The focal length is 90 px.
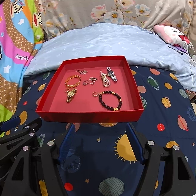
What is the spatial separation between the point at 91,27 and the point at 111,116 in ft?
3.309

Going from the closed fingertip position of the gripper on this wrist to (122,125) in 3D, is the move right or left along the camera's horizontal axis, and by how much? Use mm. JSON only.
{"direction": "right", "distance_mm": 50}

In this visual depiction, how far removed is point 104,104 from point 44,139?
178 mm

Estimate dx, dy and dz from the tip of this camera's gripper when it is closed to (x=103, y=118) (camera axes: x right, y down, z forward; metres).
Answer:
(0.007, -0.001, 0.059)

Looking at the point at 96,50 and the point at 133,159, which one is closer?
the point at 133,159

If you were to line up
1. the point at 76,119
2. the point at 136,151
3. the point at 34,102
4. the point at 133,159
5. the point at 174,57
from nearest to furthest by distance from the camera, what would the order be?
the point at 136,151, the point at 133,159, the point at 76,119, the point at 34,102, the point at 174,57

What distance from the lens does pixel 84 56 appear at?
369 mm

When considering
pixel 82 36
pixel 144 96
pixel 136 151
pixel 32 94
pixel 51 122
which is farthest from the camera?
pixel 82 36

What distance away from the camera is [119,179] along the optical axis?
122 millimetres

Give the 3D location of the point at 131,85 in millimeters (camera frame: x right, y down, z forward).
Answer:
(93, -36, 247)

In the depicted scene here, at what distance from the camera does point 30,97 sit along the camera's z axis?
11.70 inches

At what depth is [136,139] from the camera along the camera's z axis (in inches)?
3.05

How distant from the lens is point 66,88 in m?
0.297

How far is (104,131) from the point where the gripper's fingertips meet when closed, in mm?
72

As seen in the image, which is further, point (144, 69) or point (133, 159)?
point (144, 69)

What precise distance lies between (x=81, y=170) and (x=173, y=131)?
9.00 inches

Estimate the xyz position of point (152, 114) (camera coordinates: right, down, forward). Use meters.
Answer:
(0.136, 0.039, 0.204)

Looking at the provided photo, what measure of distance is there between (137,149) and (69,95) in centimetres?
22.5

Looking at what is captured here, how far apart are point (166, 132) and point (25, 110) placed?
1.424 feet

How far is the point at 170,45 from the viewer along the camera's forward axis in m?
0.528

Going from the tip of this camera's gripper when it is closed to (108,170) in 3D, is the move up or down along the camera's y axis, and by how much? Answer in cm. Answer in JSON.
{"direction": "down", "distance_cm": 9.6}

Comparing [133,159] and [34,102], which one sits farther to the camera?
[34,102]

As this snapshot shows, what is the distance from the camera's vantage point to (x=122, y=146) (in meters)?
0.166

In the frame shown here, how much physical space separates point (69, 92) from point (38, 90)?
0.166 m

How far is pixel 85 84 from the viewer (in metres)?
0.294

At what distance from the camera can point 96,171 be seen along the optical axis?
0.457 ft

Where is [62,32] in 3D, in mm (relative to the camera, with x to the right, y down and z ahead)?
(-444, -810, 875)
